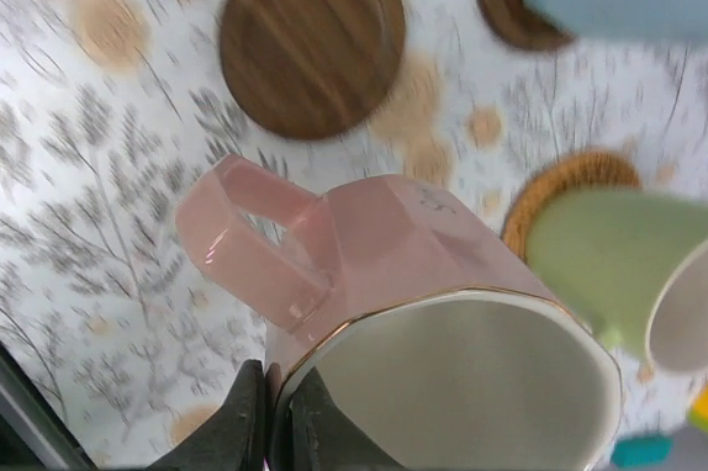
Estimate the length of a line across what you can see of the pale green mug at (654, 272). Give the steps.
True span ≈ 7.7 cm
Edges: (628, 351), (679, 199)
Apparent span = √((679 - 628)² + (351 - 199)²) = 160 px
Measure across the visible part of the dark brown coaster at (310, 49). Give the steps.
True span ≈ 8.6 cm
Edges: (222, 70), (397, 70)
Apparent span = 397 - 222 = 175 px
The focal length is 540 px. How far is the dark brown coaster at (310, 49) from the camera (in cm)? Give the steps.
Depth = focal length × true span / apparent span = 540 × 8.6 / 175 = 26.5 cm
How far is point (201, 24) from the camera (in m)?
0.23
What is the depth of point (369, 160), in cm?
28.2
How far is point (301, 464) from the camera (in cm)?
7.5
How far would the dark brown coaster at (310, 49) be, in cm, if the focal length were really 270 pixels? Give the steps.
Depth = focal length × true span / apparent span = 270 × 8.6 / 175 = 13.3 cm
